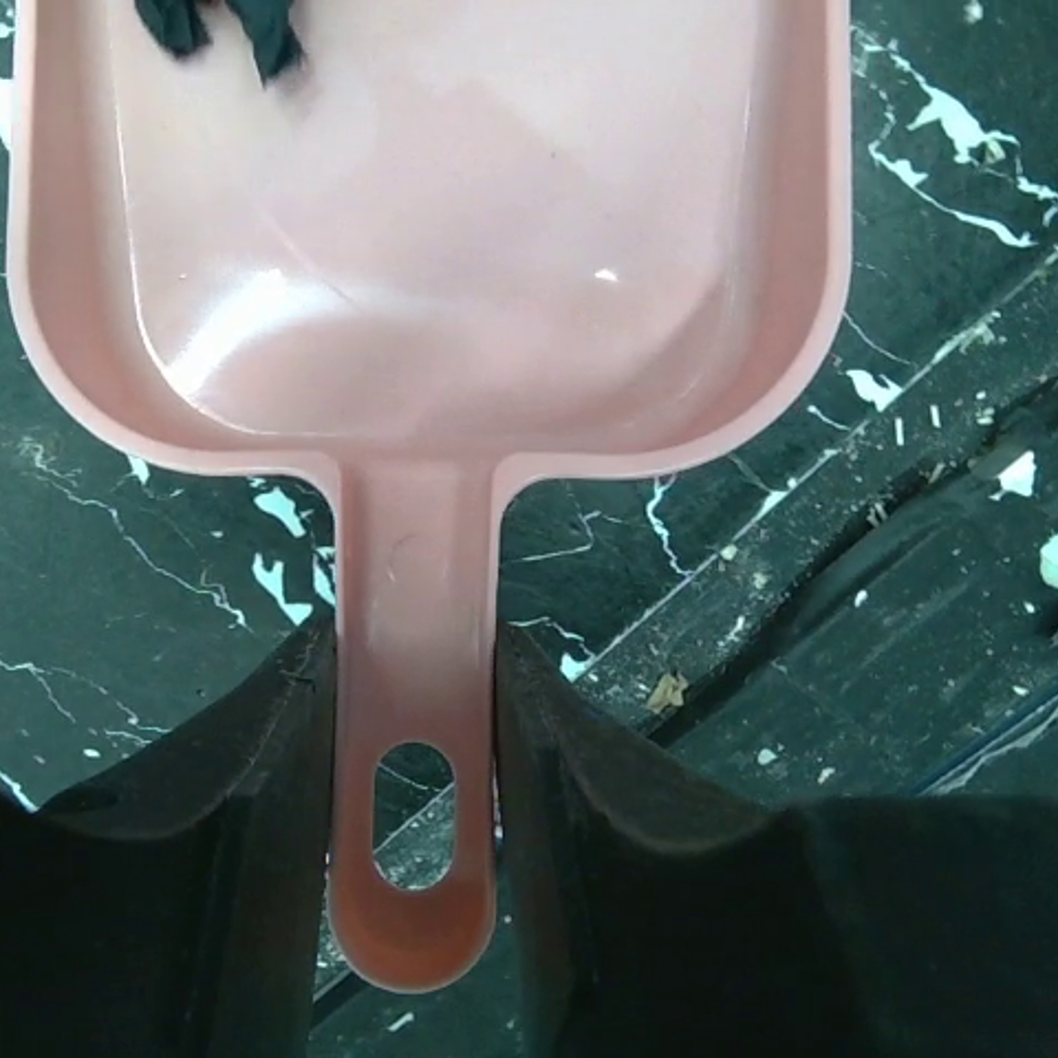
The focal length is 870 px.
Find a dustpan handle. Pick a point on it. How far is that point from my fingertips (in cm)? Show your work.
Where the fingertips would meet: at (415, 641), depth ~ 14.9 cm
Dustpan handle: at (415, 523), depth ~ 13.7 cm
Forward = object depth - fingertip depth = 13.7 - 14.9 = -1.2 cm
Right of the fingertips ~ 0.0 cm
Down from the fingertips ~ -2.0 cm
Distance = sqrt(forward**2 + right**2 + down**2) = sqrt((-1.2)**2 + 0.0**2 + (-2.0)**2) = 2.3 cm
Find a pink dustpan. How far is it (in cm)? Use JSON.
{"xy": [523, 241], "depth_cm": 16.5}
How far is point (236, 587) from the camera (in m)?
0.22
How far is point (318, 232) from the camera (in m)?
0.17
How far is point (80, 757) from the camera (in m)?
0.24
